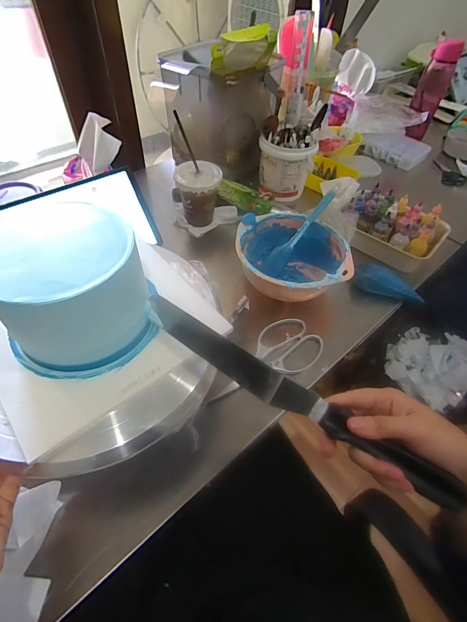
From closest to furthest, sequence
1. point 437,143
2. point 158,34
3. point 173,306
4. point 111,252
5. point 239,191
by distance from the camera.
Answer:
point 111,252 → point 173,306 → point 239,191 → point 437,143 → point 158,34

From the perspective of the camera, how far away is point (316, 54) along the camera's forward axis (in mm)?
789

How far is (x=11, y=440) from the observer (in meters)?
0.263

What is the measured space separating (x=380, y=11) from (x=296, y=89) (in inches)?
47.59

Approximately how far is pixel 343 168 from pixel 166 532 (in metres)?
0.845

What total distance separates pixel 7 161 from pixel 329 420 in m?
2.541

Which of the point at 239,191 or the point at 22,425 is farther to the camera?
the point at 239,191

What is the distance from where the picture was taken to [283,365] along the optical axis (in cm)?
46.4

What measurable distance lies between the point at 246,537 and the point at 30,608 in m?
0.322

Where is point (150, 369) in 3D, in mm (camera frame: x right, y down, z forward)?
(-81, 56, 307)

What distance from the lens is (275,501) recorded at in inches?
21.45

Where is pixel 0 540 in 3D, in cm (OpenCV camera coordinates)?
(-18.1, 17.8, 24.4)

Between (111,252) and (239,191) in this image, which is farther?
(239,191)

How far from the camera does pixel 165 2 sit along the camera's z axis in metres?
1.990

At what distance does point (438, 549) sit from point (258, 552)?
28.6 centimetres

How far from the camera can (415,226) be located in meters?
0.596

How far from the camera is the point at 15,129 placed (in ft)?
6.556

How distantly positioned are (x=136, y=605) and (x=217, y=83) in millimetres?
882

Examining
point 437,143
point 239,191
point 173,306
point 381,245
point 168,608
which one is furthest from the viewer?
point 437,143

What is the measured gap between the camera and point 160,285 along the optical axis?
37.6cm

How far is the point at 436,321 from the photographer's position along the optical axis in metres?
1.176

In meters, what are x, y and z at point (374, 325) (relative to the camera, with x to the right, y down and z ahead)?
(0.237, 0.024, 0.541)
